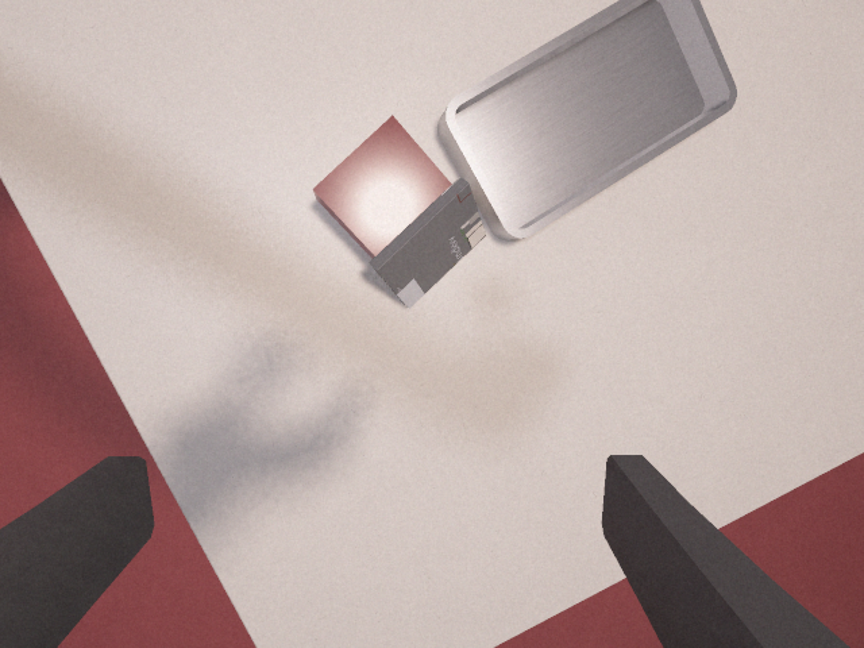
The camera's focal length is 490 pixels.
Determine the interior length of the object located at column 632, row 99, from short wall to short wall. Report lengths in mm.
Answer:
Approximately 242 millimetres.
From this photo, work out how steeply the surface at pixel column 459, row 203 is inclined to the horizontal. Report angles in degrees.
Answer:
Approximately 52 degrees.
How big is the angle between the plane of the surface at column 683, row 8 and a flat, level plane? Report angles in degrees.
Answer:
Approximately 90 degrees.
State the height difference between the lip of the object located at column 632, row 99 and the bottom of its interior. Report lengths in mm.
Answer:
Approximately 32 millimetres.
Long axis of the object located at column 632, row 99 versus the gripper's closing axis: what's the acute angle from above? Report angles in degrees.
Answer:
Approximately 31 degrees.
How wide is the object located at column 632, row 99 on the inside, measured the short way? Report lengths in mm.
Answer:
Approximately 118 millimetres.
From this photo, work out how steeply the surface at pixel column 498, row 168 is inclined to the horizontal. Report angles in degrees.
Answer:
Approximately 0 degrees.
